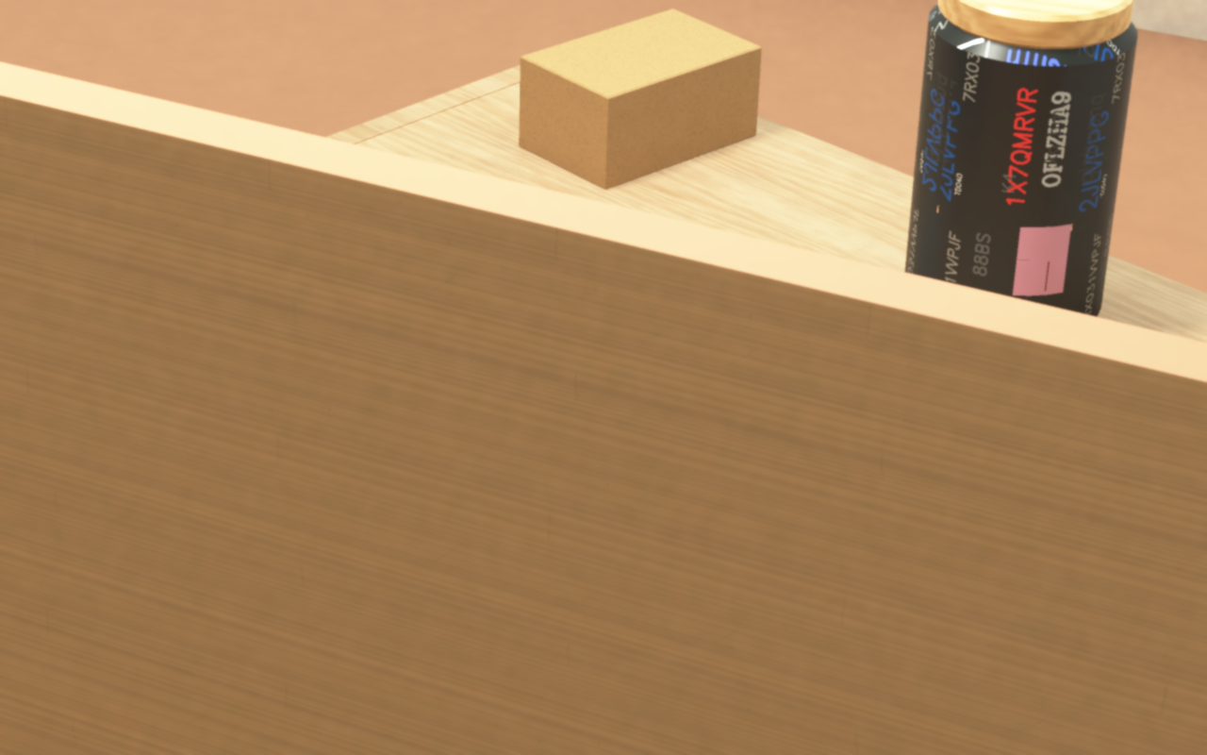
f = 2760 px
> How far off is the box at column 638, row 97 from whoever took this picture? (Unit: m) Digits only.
1.31
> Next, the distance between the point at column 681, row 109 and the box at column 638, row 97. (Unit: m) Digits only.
0.03
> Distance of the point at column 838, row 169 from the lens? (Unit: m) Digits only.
1.35
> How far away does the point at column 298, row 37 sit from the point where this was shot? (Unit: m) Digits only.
4.20
